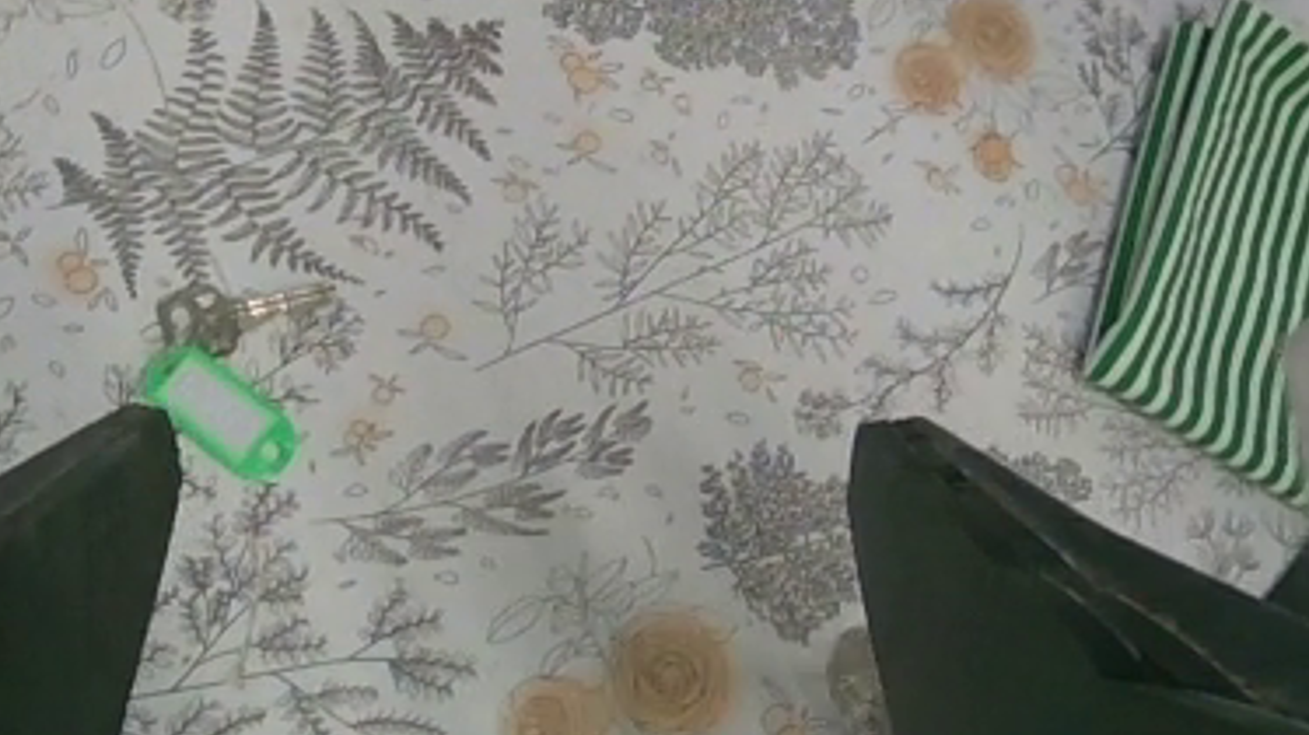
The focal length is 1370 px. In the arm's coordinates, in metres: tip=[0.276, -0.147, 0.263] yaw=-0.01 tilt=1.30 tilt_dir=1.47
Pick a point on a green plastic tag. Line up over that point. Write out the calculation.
Green plastic tag: pixel (218, 411)
Spot straight below the gripper: (228, 692)
Offset right in the picture ≈ -0.010 m
Offset up in the picture ≈ 0.077 m
Picture right, in the arm's axes = (cos(yaw), sin(yaw)) = (cos(-0.01), sin(-0.01)) = (1.000, -0.010)
Picture up, in the arm's axes = (-sin(yaw), cos(yaw)) = (0.010, 1.000)
Move = offset right * picture right + offset up * picture up = -0.010 * (1.000, -0.010) + 0.077 * (0.010, 1.000) = (-0.009, 0.077) m
New position = tip + move = (0.276, -0.147) + (-0.009, 0.077) = (0.267, -0.070) m
Length of the move = sqrt((-0.009)^2 + 0.077^2) = 0.078 m
Lined up before the move (within 0.02 m)? 0.078 >= 0.02, so no
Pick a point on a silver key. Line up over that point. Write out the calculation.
Silver key: pixel (208, 323)
Spot straight below the gripper: (228, 692)
Offset right in the picture ≈ -0.015 m
Offset up in the picture ≈ 0.104 m
Picture right, in the arm's axes = (cos(yaw), sin(yaw)) = (cos(-0.01), sin(-0.01)) = (1.000, -0.010)
Picture up, in the arm's axes = (-sin(yaw), cos(yaw)) = (0.010, 1.000)
Move = offset right * picture right + offset up * picture up = -0.015 * (1.000, -0.010) + 0.104 * (0.010, 1.000) = (-0.014, 0.104) m
New position = tip + move = (0.276, -0.147) + (-0.014, 0.104) = (0.262, -0.043) m
Length of the move = sqrt((-0.014)^2 + 0.104^2) = 0.105 m
Lined up before the move (within 0.02 m)? 0.105 >= 0.02, so no
